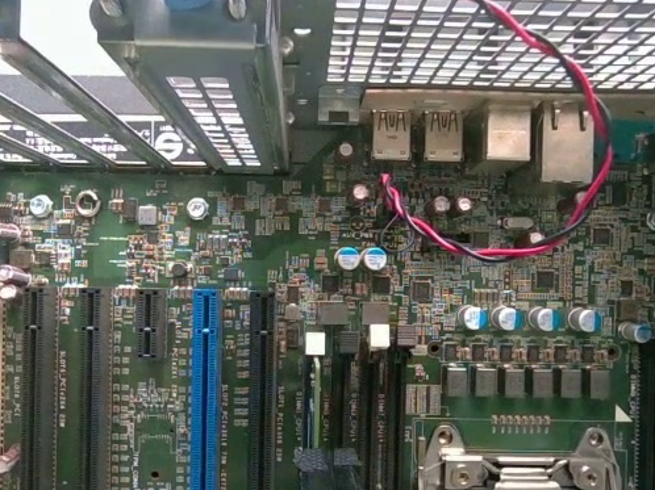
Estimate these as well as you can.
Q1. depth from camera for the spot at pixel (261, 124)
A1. 12.9 centimetres

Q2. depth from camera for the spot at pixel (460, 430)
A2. 19.1 centimetres

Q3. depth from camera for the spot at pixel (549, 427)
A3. 19.2 centimetres

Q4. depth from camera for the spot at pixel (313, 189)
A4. 19.4 centimetres

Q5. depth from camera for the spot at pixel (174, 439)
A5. 18.5 centimetres

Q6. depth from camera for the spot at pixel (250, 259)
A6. 19.1 centimetres

